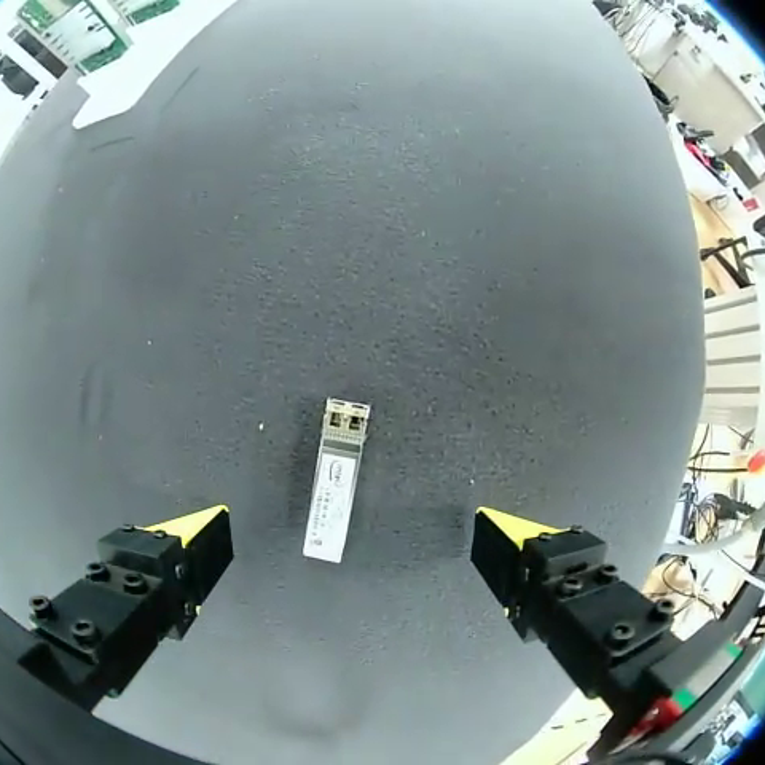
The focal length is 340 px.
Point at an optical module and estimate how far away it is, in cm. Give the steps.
Pixel: (335, 480)
Endpoints: (314, 477), (356, 484)
Size in pixels = √((356 − 314)² + (484 − 477)²) = 43 px
True size ≈ 1.4 cm
Distance = focal length × true size ÷ size in pixels = 340 × 1.4 ÷ 43 = 11.1 cm
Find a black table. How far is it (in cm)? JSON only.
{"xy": [351, 207], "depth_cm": 11.4}
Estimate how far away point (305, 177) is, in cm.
11.6
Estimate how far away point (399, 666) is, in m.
0.105
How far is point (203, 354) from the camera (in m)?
0.116
